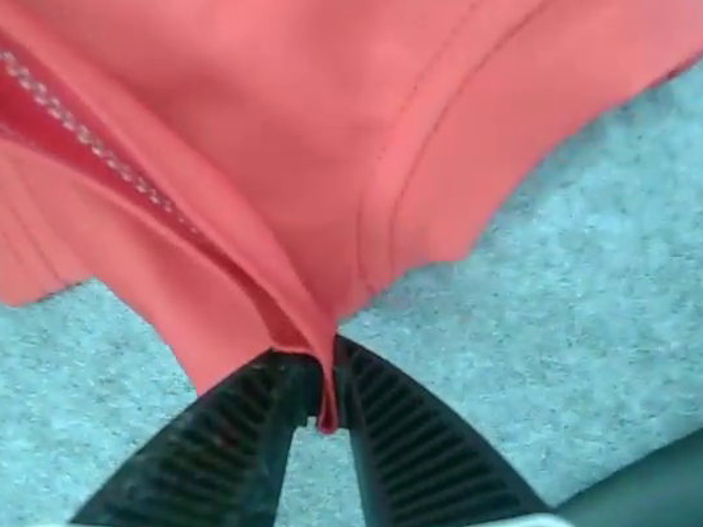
10 centimeters: is pixel column 303, row 464 farther than that from the camera? (Y/N)

Y

Tell me the distance from the viewpoint to pixel column 461, row 300. Measure in cm. Number only.

16.0

I want to know how far pixel column 552, row 173 is from the camera. Measure in cm. Number only.

14.2

ok so pixel column 702, row 306 and pixel column 227, row 458, which one is further away from the camera in this shot

pixel column 702, row 306

What's the camera depth reading for pixel column 350, row 287? Measure in cm. Number only.

15.5

What's the camera's distance to pixel column 122, row 384? Measure in cm. Number only.

18.4

Any idea how far pixel column 552, row 173 is from pixel column 122, row 384? Measure in cm. Number only.

13.8

